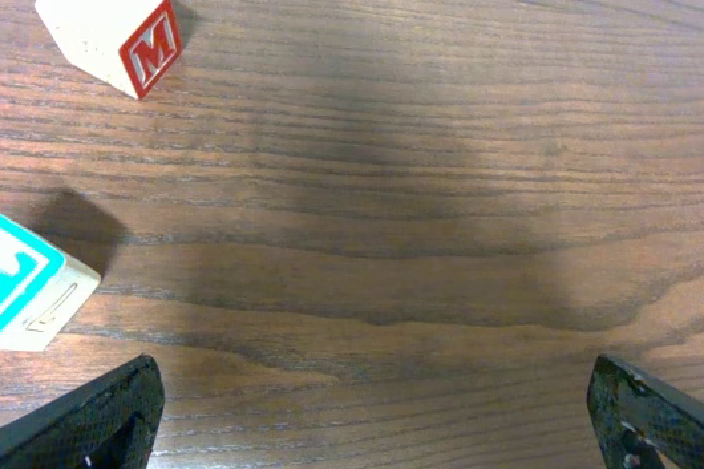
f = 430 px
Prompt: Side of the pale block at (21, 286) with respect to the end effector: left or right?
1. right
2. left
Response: 2

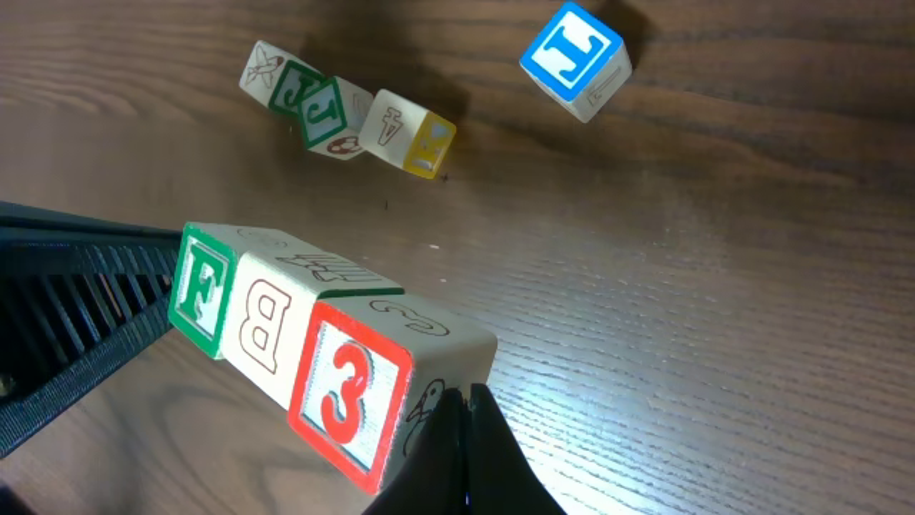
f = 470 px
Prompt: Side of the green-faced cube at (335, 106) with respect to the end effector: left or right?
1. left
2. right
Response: 1

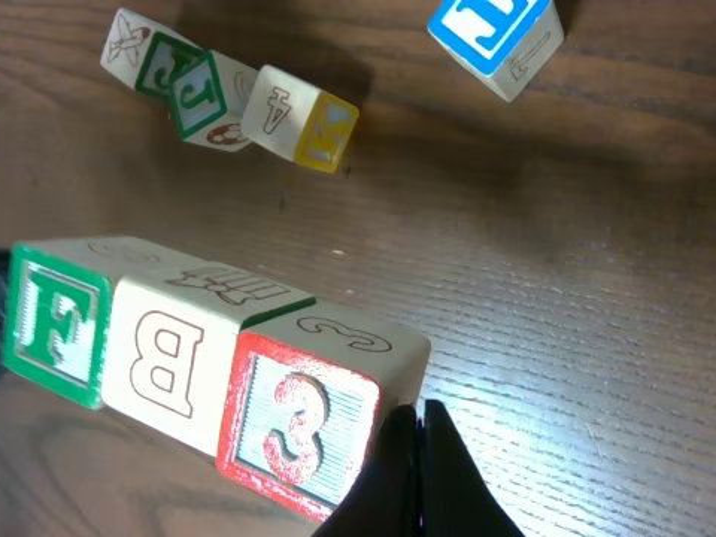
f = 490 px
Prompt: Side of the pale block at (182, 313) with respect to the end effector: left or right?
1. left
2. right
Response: 1

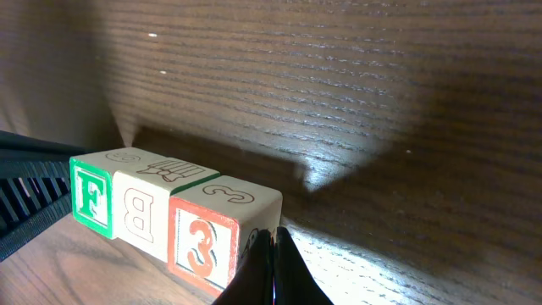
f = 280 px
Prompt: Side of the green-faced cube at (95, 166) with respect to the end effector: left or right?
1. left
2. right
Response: 1

